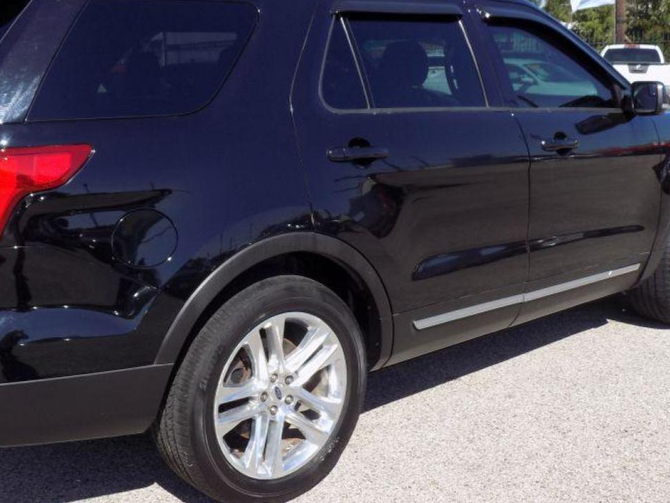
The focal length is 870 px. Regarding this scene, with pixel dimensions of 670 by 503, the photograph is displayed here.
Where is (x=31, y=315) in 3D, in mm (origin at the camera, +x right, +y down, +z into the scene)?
(-885, 188, 2482)

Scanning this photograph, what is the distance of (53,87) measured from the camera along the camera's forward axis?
2564 millimetres

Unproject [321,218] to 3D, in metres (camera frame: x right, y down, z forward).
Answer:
(-0.05, -0.12, 3.04)

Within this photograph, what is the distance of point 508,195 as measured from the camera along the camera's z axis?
12.5 ft

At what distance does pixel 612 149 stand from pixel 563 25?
67 cm

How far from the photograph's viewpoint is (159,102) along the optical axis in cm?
275

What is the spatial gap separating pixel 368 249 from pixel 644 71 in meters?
21.2

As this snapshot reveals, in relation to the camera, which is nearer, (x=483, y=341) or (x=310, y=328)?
(x=310, y=328)

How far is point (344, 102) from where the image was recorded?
3241 mm

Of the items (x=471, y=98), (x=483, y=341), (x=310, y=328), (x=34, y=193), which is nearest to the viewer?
(x=34, y=193)

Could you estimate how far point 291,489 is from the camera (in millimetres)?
3120

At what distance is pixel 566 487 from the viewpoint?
328cm

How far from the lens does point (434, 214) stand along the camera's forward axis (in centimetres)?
346

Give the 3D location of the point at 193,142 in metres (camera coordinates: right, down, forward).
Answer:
(-0.45, -0.35, 2.74)

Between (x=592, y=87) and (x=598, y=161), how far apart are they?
42cm

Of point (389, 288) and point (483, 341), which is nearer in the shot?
point (389, 288)

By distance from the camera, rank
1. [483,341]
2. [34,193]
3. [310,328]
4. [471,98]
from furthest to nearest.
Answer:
[483,341]
[471,98]
[310,328]
[34,193]

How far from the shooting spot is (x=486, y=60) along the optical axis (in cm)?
388

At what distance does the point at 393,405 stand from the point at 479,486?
821 millimetres

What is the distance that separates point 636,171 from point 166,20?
2.74m

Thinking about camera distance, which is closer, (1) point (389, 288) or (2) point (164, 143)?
(2) point (164, 143)

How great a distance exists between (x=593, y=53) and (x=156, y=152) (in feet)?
8.63

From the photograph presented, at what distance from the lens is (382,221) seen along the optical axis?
325 cm
